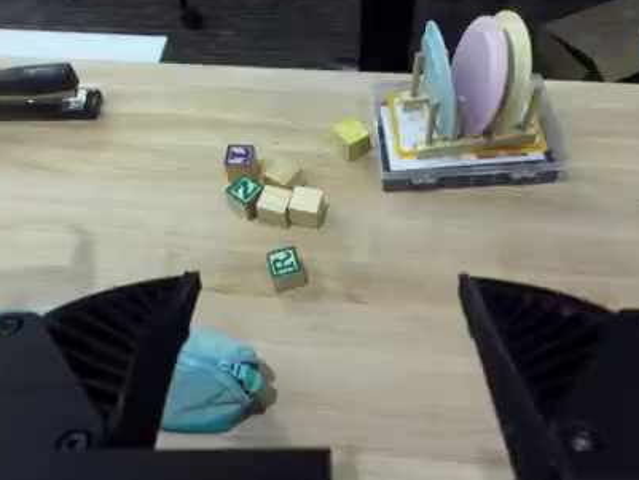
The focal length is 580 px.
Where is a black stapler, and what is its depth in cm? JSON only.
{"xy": [21, 93], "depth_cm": 66.9}
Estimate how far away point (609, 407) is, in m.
0.113
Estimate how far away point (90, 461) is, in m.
0.101
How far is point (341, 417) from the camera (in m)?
0.503
